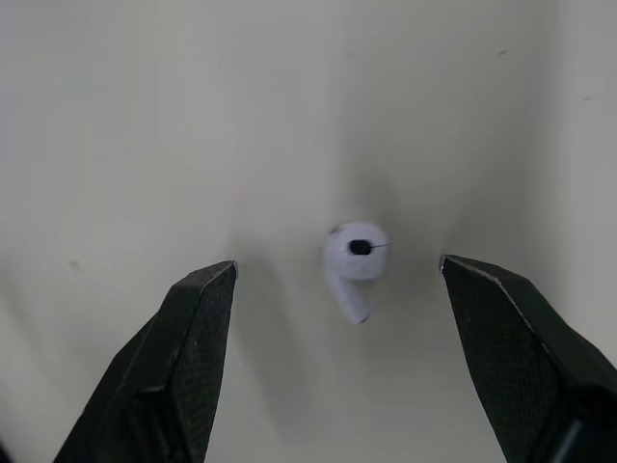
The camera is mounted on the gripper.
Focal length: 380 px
depth at the point at [371, 84]	8.9 cm
line length the point at [552, 149] to the point at [371, 84]	4.7 cm
the point at [321, 135] camera distance	9.4 cm
the point at [468, 210] depth	9.7 cm
camera-to-point at [380, 92] distance	8.9 cm
the point at [348, 318] observed depth	10.7 cm
depth to the point at [552, 149]	9.0 cm
range the point at [380, 92] to the point at [355, 121]	0.9 cm
